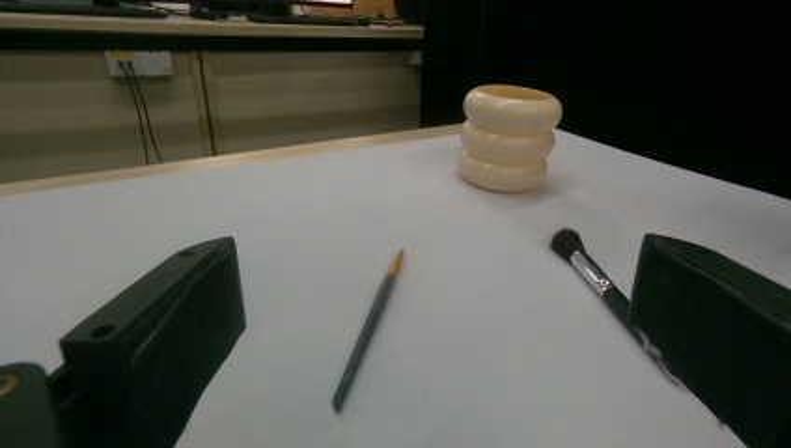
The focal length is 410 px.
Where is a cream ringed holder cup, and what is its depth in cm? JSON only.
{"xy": [510, 137], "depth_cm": 41.3}
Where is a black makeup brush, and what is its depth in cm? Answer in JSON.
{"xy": [594, 275], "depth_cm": 29.9}
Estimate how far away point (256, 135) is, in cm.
158.3
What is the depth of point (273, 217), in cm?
36.2
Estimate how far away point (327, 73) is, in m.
1.646
